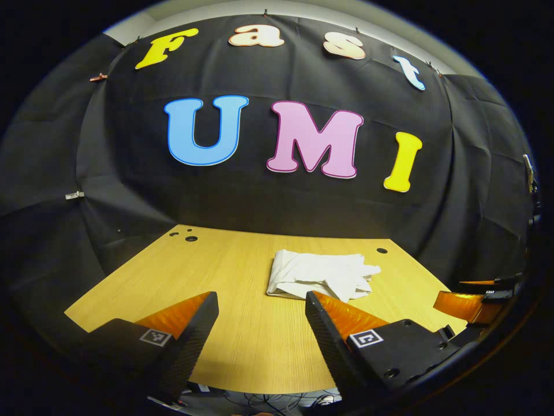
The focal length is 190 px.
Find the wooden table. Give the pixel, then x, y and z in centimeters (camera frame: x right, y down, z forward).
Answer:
[241,334], at (-7.0, 30.6, 30.1)

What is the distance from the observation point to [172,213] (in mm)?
768

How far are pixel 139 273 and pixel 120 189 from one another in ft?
1.654

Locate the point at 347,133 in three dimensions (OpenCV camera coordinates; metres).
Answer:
(0.265, -0.313, 0.604)

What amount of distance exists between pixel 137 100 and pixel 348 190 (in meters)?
1.019

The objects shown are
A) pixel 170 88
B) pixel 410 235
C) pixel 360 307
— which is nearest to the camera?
pixel 360 307

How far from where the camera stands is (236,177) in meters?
0.680

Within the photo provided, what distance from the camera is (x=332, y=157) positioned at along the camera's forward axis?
642 millimetres

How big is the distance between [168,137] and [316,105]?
1.905 feet

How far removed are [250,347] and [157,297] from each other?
0.905 ft

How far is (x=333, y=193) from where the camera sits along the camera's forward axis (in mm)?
708

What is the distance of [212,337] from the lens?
0.279 metres

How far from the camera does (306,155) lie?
25.18 inches

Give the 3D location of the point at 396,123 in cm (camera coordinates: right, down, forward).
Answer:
(51.1, -40.3, 58.0)

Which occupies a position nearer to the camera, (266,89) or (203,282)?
(203,282)

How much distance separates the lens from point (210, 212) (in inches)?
30.02

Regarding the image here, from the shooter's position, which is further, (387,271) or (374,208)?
(374,208)

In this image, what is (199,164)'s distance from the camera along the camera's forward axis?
2.098ft
